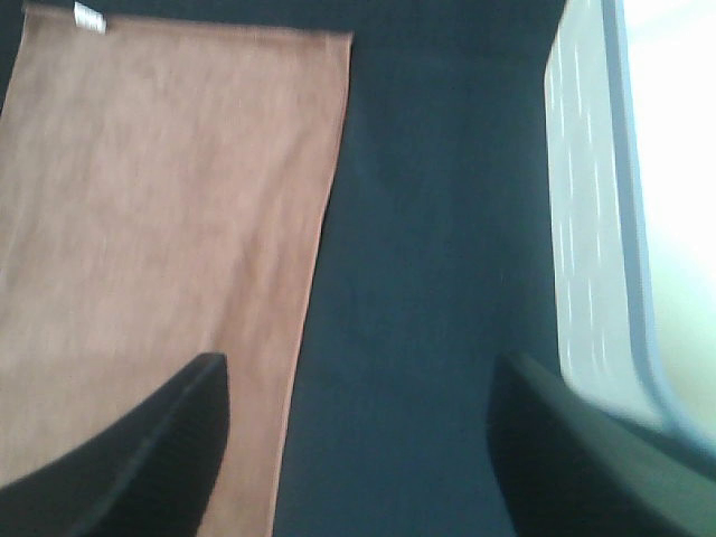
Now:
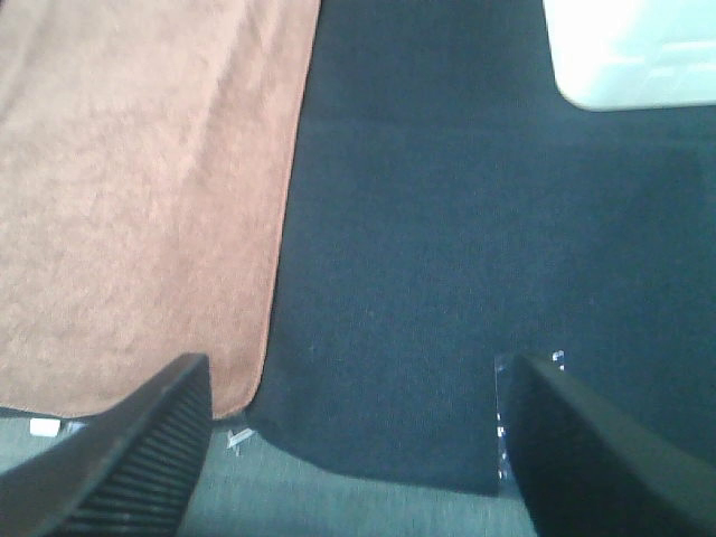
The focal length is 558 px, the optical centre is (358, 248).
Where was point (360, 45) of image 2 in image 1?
[365, 303]
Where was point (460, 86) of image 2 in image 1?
[465, 366]
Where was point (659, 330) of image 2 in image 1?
out of view
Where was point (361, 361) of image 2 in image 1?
out of view
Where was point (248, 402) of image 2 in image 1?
out of view
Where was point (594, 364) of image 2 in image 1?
out of view
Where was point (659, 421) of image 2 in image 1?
out of view
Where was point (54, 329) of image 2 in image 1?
out of view
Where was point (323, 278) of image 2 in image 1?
out of view
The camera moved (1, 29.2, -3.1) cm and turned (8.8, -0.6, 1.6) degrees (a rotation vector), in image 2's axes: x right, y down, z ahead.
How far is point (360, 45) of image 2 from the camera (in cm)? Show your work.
Match in image 1: (365, 303)
Lens distortion: small
With the camera's turn undone = (365, 303) rotated by (-8.8, 0.6, -1.6) degrees = (374, 391)
Disparity in y = 391 − 45 = 346 px
Pixels from centre = 391 − 248 = 143 px
Depth = (focal length × move down − pixels from centre × move ahead) ÷ disparity = (558 × 29.2 − 143 × (-3.1)) ÷ 346 = (16293.6 − (-443.3)) ÷ 346 = 16736.9 ÷ 346 = 48.4 cm
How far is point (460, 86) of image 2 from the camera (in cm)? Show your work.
Match in image 1: (465, 366)
Lens distortion: small
With the camera's turn undone = (465, 366) rotated by (-8.8, 0.6, -1.6) degrees = (481, 456)
Disparity in y = 456 − 86 = 370 px
Pixels from centre = 456 − 248 = 208 px
Depth = (focal length × move down − pixels from centre × move ahead) ÷ disparity = (558 × 29.2 − 208 × (-3.1)) ÷ 370 = (16293.6 − (-644.8)) ÷ 370 = 16938.4 ÷ 370 = 45.8 cm
